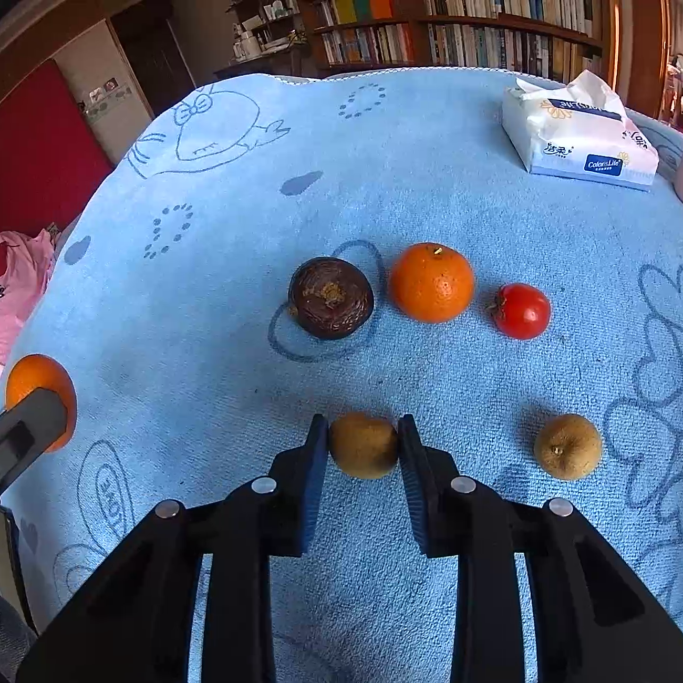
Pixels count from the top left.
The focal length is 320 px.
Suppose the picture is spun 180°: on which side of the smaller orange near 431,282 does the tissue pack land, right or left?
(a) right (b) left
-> (b)
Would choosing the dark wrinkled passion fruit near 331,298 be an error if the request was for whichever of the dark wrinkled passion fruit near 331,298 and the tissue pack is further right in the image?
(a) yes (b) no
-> (a)
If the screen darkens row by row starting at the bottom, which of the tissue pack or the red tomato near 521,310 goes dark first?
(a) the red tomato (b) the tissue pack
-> (a)
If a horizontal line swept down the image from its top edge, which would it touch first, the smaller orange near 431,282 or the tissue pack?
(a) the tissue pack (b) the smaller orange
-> (a)
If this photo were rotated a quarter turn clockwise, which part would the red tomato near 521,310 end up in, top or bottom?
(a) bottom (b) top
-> (a)
